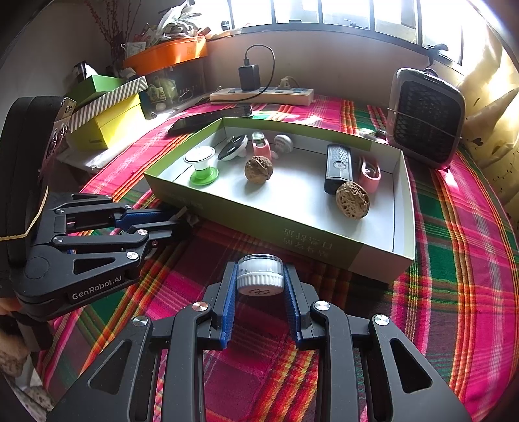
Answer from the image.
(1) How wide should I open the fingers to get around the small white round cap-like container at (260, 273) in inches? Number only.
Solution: 1.0
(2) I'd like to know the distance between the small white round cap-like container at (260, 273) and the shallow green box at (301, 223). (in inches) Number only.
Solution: 1.5
